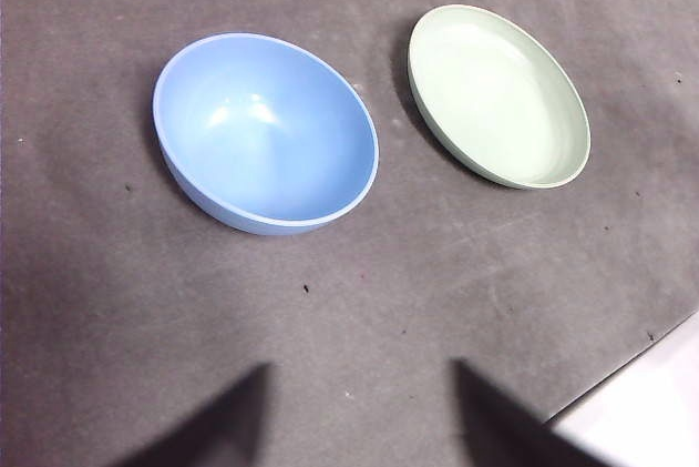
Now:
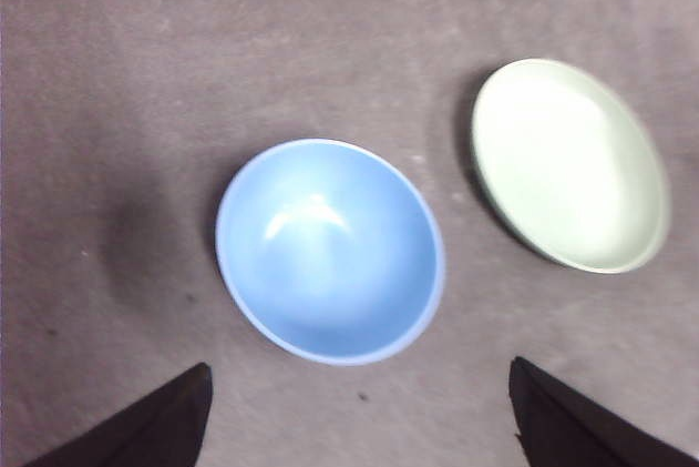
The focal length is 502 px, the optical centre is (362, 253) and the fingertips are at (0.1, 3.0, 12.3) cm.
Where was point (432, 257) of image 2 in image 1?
[370, 148]
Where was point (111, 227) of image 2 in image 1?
[49, 119]
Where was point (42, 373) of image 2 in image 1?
out of view
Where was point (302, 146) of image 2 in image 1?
[240, 39]
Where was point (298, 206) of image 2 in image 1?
[238, 104]
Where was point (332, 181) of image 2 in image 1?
[271, 81]
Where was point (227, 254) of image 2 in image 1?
[164, 127]
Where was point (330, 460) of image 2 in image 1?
[273, 341]
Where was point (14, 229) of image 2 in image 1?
out of view
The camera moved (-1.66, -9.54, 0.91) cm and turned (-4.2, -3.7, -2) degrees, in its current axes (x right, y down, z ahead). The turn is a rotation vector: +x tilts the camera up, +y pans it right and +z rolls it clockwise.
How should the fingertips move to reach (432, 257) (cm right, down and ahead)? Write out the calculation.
Same point in image 1: (370, 148)
Lens distortion: small
Corrected for the turn = (370, 148) rotated by (4.2, 3.7, 2) degrees = (407, 109)
Shift in y = 109 - 257 = -148 px
Pixels from centre = 109 - 253 = -144 px
Depth = (focal length × move down - pixels from centre × move ahead) / shift = (502 × (-9.54) - (-144) × 0.91) / (-148) = (-4789.08 - (-131.04)) / (-148) = -4658.04 / (-148) = 31.5 cm
Right of the camera = (x - centre x) × depth / focal length = (432 - 362) × 31.5 / 502 = 4.4 cm
Down from the camera = (y - centre y) × depth / focal length = (257 - 253) × 31.5 / 502 = 0.3 cm
From the fingertips = (right, down, depth) - fingertips = (4.4, 0.3, 31.5) - (0.1, 3.0, 12.3) = (4.3, -2.7, 19.2) cm
Would the fingertips close on that exact spot? no
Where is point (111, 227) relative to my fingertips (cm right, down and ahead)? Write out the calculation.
Same point in image 1: (49, 119)
Lens distortion: small
Corrected for the turn = (49, 119) rotated by (4.2, 3.7, 2) degrees = (91, 74)
Shift in y = 74 - 227 = -153 px
Pixels from centre = 74 - 253 = -179 px
Depth = (focal length × move down - pixels from centre × move ahead) / shift = (502 × (-9.54) - (-179) × 0.91) / (-153) = (-4789.08 - (-162.89)) / (-153) = -4626.19 / (-153) = 30.2 cm
Right of the camera = (x - centre x) × depth / focal length = (111 - 362) × 30.2 / 502 = -15.1 cm
Down from the camera = (y - centre y) × depth / focal length = (227 - 253) × 30.2 / 502 = -1.6 cm
From the fingertips = (right, down, depth) - fingertips = (-15.1, -1.6, 30.2) - (0.1, 3.0, 12.3) = (-15.2, -4.6, 17.9) cm
Would the fingertips close on that exact spot? no
